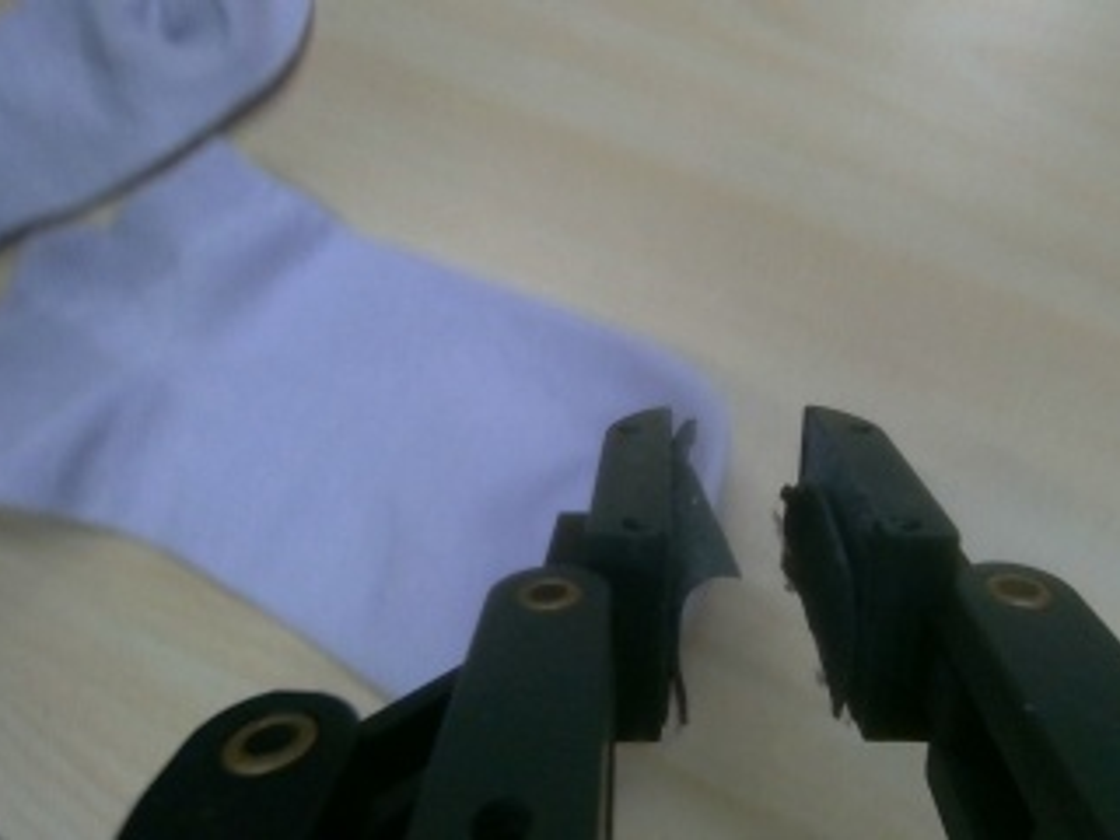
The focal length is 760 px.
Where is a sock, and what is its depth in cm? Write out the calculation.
Location: (250, 390)
Edge pixels: (254, 599), (414, 257)
Apparent size = sqrt((414 - 254)^2 + (599 - 257)^2) = 378 px
Actual size: about 8.0 cm
Depth = focal length * actual size / apparent size = 760 * 8.0 / 378 = 16.1 cm
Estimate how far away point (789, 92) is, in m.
0.18
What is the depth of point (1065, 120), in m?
0.17
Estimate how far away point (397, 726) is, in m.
0.06
